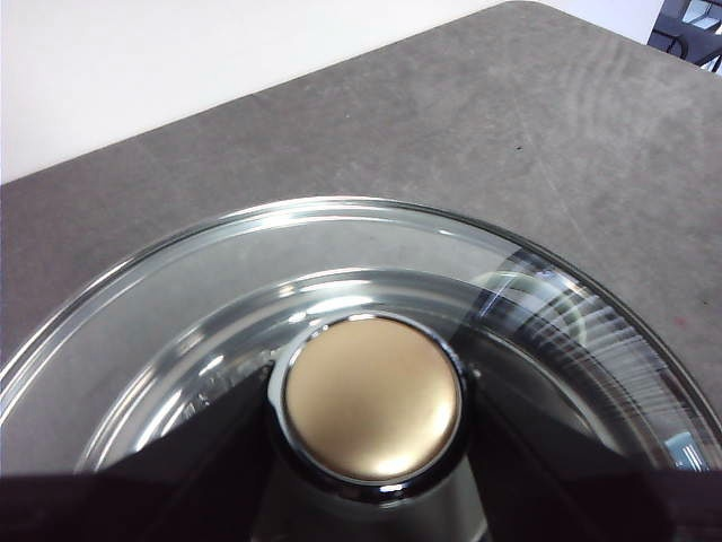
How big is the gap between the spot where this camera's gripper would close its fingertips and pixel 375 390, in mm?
29

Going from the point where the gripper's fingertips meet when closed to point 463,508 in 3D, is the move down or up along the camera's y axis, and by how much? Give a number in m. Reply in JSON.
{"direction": "down", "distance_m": 0.029}

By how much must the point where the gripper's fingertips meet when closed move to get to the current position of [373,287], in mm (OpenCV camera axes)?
(2, -21, 69)

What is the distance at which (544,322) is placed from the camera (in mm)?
181

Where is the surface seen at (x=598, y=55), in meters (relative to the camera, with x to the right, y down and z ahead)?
(0.331, -0.313, 0.745)

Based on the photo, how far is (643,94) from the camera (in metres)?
0.674

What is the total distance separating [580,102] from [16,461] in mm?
687

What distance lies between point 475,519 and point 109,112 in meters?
0.585

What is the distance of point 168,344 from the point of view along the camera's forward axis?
17.9cm

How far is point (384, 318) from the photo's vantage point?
0.114 meters

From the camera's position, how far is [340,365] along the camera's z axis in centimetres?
10.7

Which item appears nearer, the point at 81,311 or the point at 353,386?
the point at 353,386

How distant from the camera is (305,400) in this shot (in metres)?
0.102

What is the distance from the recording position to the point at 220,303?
0.189 m

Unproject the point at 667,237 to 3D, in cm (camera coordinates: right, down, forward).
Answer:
(28.5, -3.3, 49.4)

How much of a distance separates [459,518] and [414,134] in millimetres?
531

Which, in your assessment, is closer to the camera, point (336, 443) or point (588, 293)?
point (336, 443)

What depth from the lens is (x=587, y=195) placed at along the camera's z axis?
534 mm

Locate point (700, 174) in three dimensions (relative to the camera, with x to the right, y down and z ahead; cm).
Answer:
(36.0, -10.6, 56.1)

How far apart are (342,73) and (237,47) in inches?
5.88

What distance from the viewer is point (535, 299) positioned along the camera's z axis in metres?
0.186

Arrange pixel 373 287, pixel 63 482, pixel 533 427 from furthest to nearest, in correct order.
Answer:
pixel 373 287, pixel 533 427, pixel 63 482

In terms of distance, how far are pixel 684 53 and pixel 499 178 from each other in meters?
1.350

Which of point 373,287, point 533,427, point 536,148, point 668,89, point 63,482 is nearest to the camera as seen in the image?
point 63,482

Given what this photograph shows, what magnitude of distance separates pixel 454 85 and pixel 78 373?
62.3 centimetres

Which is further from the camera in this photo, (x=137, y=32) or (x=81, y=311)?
(x=137, y=32)

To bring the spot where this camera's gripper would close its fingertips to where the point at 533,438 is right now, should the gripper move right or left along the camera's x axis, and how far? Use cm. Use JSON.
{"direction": "right", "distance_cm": 2.9}
